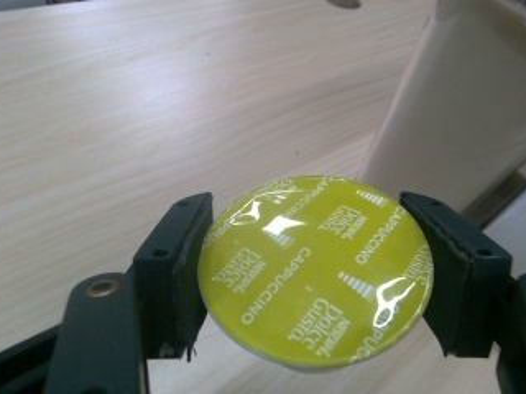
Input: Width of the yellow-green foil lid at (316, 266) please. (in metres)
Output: 0.050
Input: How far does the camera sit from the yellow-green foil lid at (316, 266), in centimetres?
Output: 7.4
